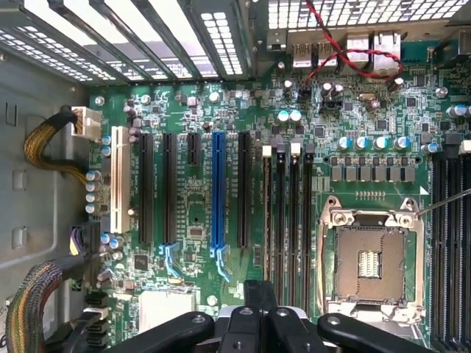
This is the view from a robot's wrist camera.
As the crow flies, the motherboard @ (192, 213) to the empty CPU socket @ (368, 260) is 6in.
